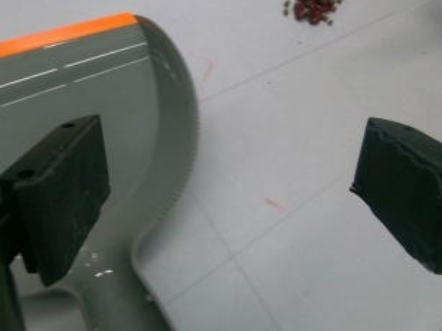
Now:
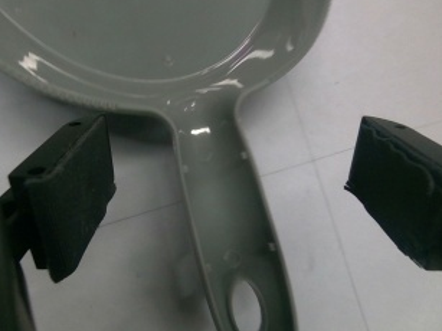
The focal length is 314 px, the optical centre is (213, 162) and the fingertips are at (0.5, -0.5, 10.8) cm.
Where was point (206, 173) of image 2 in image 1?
[124, 321]
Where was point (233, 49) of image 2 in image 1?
[132, 187]
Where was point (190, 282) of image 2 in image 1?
out of view
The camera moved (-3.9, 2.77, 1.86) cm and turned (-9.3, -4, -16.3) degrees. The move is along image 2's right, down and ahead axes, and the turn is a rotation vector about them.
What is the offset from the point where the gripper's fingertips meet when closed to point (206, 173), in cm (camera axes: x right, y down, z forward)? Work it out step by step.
Same point in image 1: (124, 321)
Lens distortion: small
Without the rotation = (124, 321) rotated by (9.3, 4, 16.3) degrees = (121, 234)
Disparity in x = 121 − 206 = -85 px
Pixels from centre = 121 − 213 = -92 px
Depth = (focal length × move right − pixels from centre × move ahead) / disparity = (314 × (-3.9) − (-92) × 1.86) / (-85) = (-1224.6 − (-171.12)) / (-85) = -1053.48 / (-85) = 12.4 cm
Right of the camera = (x − centre x) × depth / focal length = (206 − 213) × 12.4 / 314 = -0.3 cm
Down from the camera = (y − centre y) × depth / focal length = (173 − 162) × 12.4 / 314 = 0.4 cm
Offset = (right, down, depth) − fingertips = (-0.3, 0.4, 12.4) − (0.5, -0.5, 10.8) = (-0.8, 0.9, 1.6) cm
If I closed now, would that point be between the fingertips? maybe
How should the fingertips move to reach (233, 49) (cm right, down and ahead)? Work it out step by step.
Same point in image 1: (132, 187)
Lens distortion: small
Without the rotation = (132, 187) rotated by (9.3, 4, 16.3) degrees = (158, 116)
Disparity in x = 158 − 233 = -75 px
Pixels from centre = 158 − 213 = -55 px
Depth = (focal length × move right − pixels from centre × move ahead) / disparity = (314 × (-3.9) − (-55) × 1.86) / (-75) = (-1224.6 − (-102.3)) / (-75) = -1122.3 / (-75) = 15.0 cm
Right of the camera = (x − centre x) × depth / focal length = (233 − 213) × 15.0 / 314 = 1.0 cm
Down from the camera = (y − centre y) × depth / focal length = (49 − 162) × 15.0 / 314 = -5.4 cm
Offset = (right, down, depth) − fingertips = (1.0, -5.4, 15.0) − (0.5, -0.5, 10.8) = (0.5, -4.9, 4.2) cm
If I closed now, would that point be between the fingertips? no
